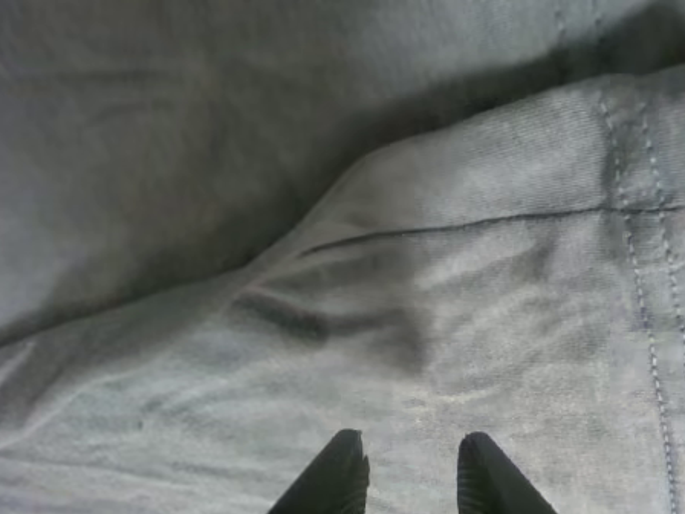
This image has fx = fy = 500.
Operator: The cloth located at (511, 289) sideways from the fingers: how far? Measure in metres. Leave out the unit. Use signs: + is right.
Robot: 0.021
Operator: What forward advance puts the fingertips level with the cloth located at (511, 289)? Measure in metres. Leave out the unit.
Robot: 0.023
